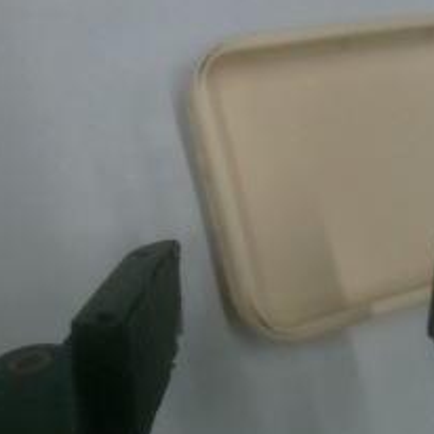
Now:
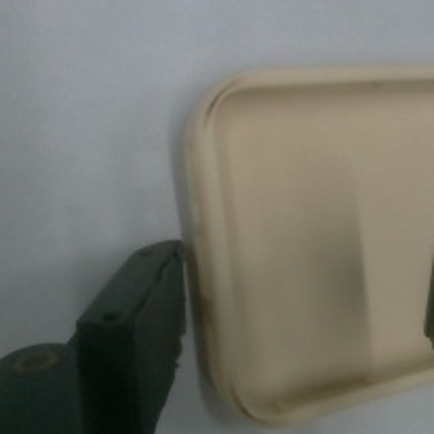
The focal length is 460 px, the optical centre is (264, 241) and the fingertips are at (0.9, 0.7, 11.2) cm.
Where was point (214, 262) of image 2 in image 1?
[223, 205]
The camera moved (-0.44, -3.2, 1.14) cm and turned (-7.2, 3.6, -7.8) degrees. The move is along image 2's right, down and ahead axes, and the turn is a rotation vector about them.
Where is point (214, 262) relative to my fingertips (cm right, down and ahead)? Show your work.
Match in image 1: (223, 205)
Lens distortion: small
Without the rotation = (223, 205) rotated by (7.2, -3.6, 7.8) degrees = (202, 138)
Disparity in y = 138 - 262 = -124 px
Pixels from centre = 138 - 241 = -103 px
Depth = (focal length × move down - pixels from centre × move ahead) / disparity = (460 × (-3.2) - (-103) × 1.14) / (-124) = (-1472 - (-117.42)) / (-124) = -1354.58 / (-124) = 10.9 cm
Right of the camera = (x - centre x) × depth / focal length = (214 - 264) × 10.9 / 460 = -1.2 cm
Down from the camera = (y - centre y) × depth / focal length = (262 - 241) × 10.9 / 460 = 0.5 cm
From the fingertips = (right, down, depth) - fingertips = (-1.2, 0.5, 10.9) - (0.9, 0.7, 11.2) = (-2.1, -0.2, -0.3) cm
Between the fingers? maybe
